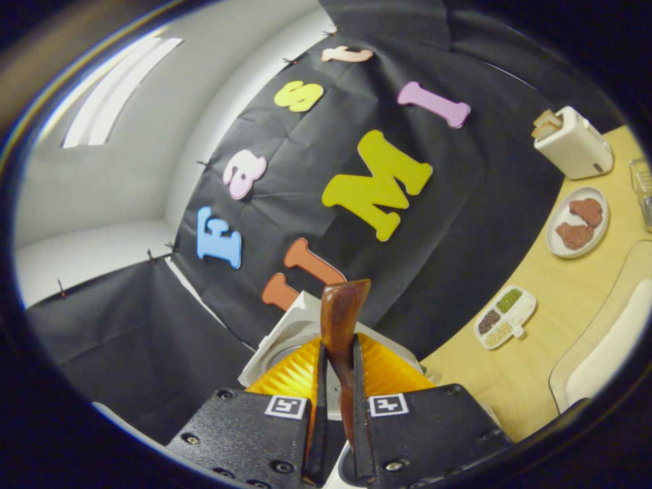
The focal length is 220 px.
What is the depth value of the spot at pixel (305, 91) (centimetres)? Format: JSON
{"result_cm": 79.2}
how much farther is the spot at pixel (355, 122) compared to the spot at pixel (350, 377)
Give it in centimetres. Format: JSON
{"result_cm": 60.4}
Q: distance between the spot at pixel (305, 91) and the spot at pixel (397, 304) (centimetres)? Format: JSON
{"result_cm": 112.0}
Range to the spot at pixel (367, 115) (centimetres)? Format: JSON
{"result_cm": 69.4}
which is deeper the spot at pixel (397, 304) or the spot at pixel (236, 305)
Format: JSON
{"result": "spot at pixel (236, 305)"}
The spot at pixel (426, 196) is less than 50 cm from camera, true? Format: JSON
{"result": false}
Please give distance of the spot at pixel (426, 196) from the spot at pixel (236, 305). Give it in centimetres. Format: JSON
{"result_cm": 89.6}
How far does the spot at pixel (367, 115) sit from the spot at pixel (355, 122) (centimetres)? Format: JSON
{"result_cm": 6.2}
